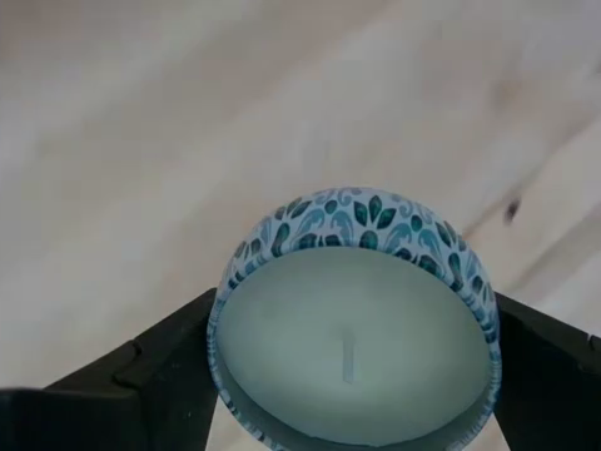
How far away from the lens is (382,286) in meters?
0.083

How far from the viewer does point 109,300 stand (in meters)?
0.220

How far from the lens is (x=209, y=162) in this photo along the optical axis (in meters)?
0.230

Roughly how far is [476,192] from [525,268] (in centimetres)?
6.2

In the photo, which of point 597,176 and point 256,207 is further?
point 597,176

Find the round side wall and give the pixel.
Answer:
(224, 292)

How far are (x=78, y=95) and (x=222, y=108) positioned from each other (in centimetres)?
7.6

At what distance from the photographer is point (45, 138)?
0.215 metres

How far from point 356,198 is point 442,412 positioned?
5.3cm

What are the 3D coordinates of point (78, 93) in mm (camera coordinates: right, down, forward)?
(-120, -71, 218)

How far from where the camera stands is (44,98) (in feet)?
0.707

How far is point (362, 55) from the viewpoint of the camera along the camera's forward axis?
0.246 meters

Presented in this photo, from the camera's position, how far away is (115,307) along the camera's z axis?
0.221 m

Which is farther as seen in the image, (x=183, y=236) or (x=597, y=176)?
(x=597, y=176)

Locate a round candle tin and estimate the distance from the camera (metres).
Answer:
(354,318), 0.086 metres

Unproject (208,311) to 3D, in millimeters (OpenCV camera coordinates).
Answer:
(-20, 19, 90)

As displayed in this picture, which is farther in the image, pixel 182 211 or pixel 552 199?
pixel 552 199

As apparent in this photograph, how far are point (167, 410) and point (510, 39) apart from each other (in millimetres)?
297

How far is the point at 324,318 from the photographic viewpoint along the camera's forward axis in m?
0.087
